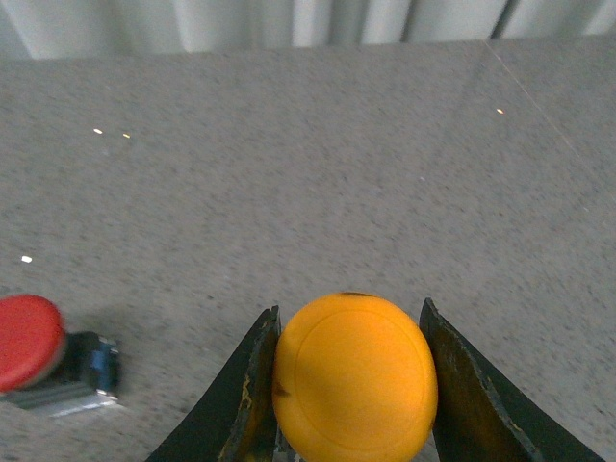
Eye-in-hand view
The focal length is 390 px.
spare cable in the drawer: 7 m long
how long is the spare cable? 7 m
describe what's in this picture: A wrist-camera view of a speckled grey surface, with a round orange object between dark gripper fingers and a red-topped black item at the left edge.
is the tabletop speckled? yes, it is
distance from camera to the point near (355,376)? approx. 7.8cm
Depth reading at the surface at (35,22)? approx. 34.4cm
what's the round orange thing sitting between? the two dark gripper fingers
